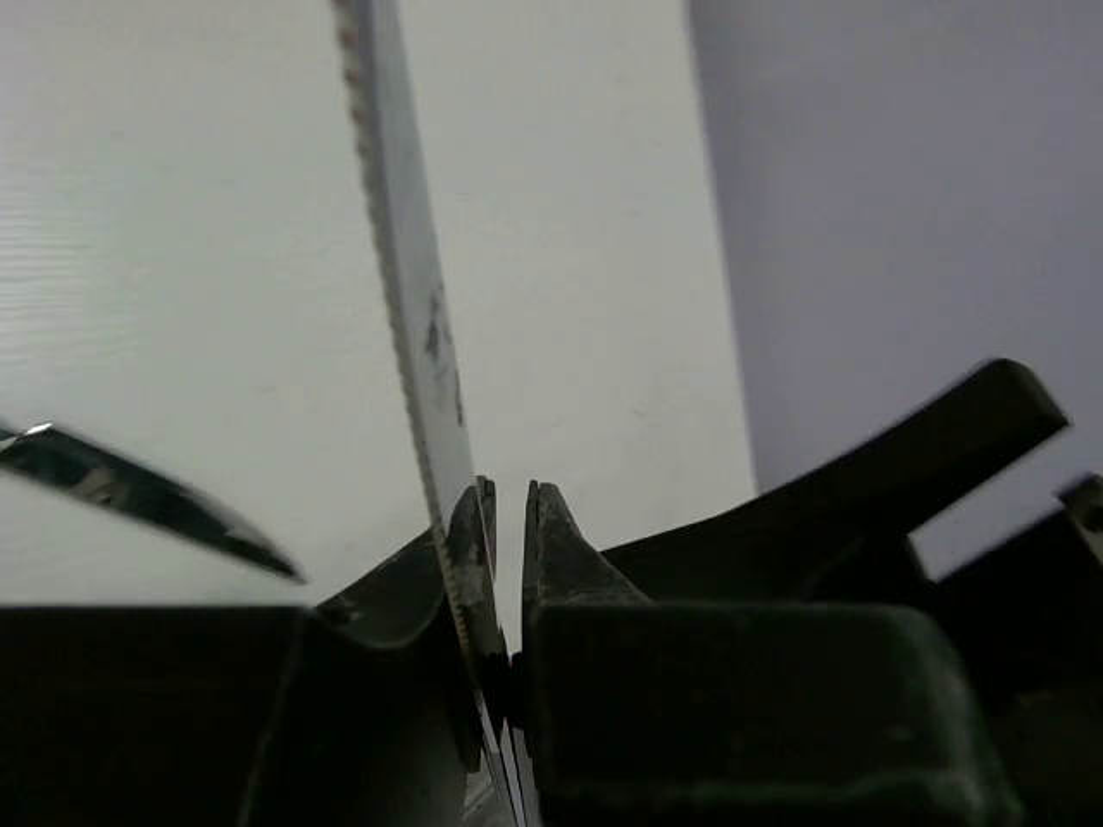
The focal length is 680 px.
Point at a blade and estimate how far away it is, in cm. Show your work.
Pixel: (47, 455)
Edge pixels: (145, 521), (163, 476)
Apparent span = √((163 - 145)² + (521 - 476)²) = 48 px
True span ≈ 1.6 cm
Distance from the camera = focal length · true span / apparent span = 680 · 1.6 / 48 = 22.7 cm
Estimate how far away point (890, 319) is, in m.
0.679
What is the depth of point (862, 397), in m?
0.708
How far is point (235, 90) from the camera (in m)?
0.268
